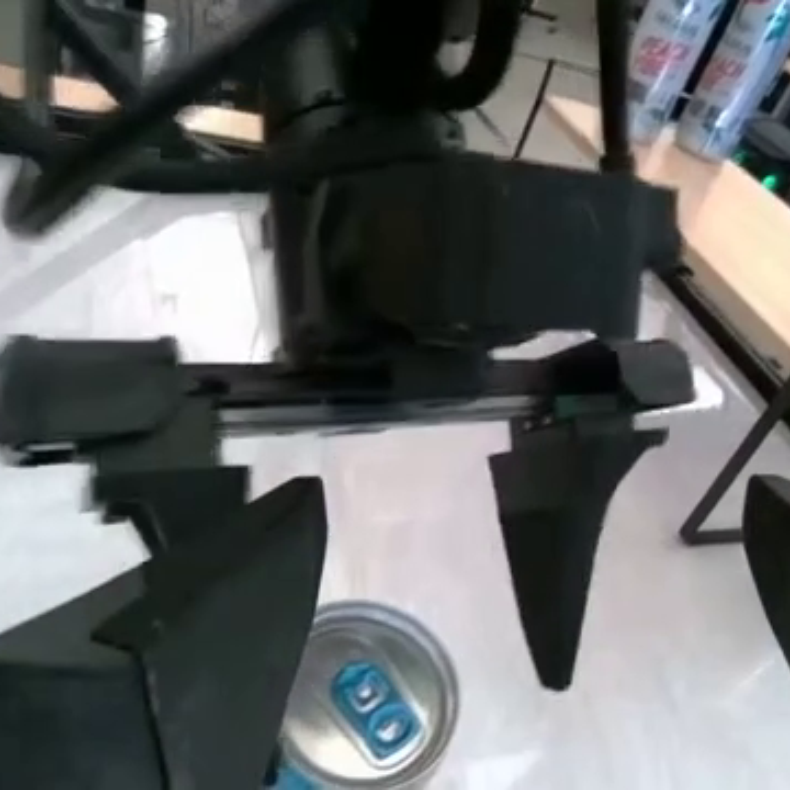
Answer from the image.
up or down in the picture so the gripper points at the silver can @ (x=371, y=709)
A. down
B. up
Answer:
A. down
Left or right of the gripper: the silver can @ (x=371, y=709)?
A. right
B. left
Answer:
B. left
Is the gripper going to be short of the silver can @ (x=371, y=709) even after moving 1.9 cm in the direction it points?
A. No
B. Yes
Answer:
B. Yes
